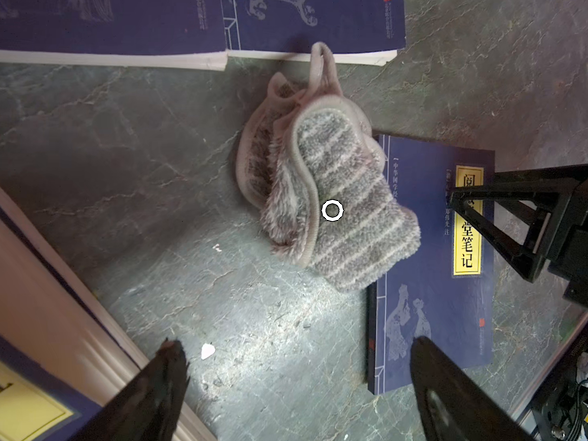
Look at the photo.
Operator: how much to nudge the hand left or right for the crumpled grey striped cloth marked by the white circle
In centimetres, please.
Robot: 1.8 cm right.
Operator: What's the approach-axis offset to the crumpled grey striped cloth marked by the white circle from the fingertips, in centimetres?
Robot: 6.6 cm.
